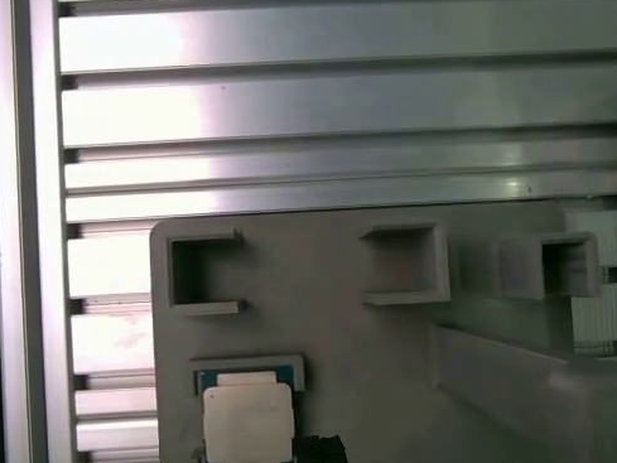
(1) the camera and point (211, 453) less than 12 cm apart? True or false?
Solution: False.
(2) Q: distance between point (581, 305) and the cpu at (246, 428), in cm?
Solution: 18.8 cm.
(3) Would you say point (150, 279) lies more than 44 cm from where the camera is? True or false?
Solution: False.
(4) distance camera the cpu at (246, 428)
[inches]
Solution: 9.2 in.
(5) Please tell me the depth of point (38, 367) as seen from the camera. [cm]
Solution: 25.2 cm.
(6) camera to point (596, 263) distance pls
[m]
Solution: 0.228 m.
